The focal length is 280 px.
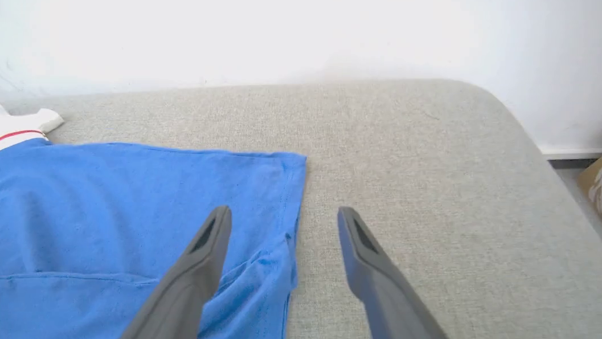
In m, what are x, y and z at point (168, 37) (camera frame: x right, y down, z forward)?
(-0.214, -0.213, 0.464)

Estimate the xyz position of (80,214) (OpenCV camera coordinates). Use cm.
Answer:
(-20.2, 4.0, 24.1)

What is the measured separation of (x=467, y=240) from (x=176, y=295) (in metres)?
0.247

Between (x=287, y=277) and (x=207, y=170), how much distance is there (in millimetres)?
139

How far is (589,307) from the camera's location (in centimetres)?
20.7

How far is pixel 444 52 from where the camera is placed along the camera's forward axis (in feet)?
1.639

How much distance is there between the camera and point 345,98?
0.377 meters

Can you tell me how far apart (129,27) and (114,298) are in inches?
17.08

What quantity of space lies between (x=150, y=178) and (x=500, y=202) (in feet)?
1.110

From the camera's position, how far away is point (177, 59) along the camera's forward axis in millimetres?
492

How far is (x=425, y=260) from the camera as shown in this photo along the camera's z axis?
225 millimetres

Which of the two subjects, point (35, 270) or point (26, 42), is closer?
point (35, 270)

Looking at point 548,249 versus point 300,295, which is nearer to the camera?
point 300,295

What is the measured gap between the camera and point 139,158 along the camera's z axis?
285mm

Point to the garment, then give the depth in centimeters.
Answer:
(93, 202), 24.9 centimeters

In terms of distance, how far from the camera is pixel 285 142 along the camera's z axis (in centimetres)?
30.9

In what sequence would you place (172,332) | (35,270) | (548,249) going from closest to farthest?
(172,332)
(35,270)
(548,249)

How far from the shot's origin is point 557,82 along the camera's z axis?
54.4 centimetres
